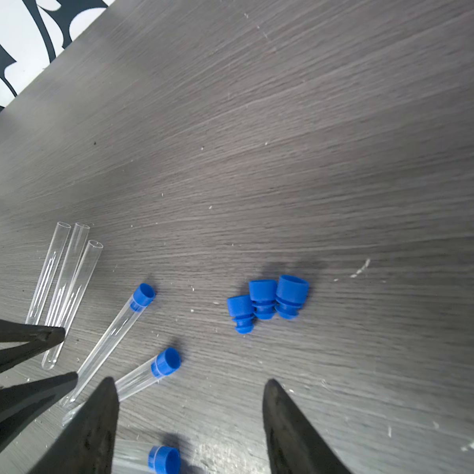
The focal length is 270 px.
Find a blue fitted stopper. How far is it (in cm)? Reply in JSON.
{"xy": [144, 295], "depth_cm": 21.7}
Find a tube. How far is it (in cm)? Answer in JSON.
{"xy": [62, 229], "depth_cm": 35.0}
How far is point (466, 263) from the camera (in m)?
0.114
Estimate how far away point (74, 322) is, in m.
0.300
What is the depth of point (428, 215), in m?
0.125
